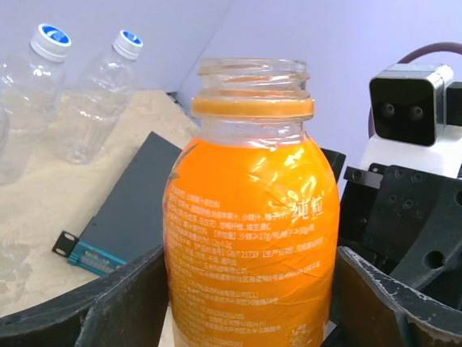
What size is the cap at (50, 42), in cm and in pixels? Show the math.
True size ≈ 3.4 cm
Opposite edges: (44, 57), (58, 28)
Apparent size = sqrt((58 - 44)^2 + (57 - 28)^2) = 32 px
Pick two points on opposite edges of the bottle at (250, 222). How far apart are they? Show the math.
True size ≈ 5.7 cm
Opposite edges: (164, 222), (338, 222)
Apparent size = 338 - 164 = 174 px
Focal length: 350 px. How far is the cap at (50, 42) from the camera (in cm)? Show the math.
Depth = focal length * true size / apparent size = 350 * 3.4 / 32 = 37.2 cm
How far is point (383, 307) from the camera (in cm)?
8.4
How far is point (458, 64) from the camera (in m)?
0.635
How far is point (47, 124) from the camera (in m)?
0.415
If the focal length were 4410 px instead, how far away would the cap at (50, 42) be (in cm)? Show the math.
Depth = focal length * true size / apparent size = 4410 * 3.4 / 32 = 468.6 cm
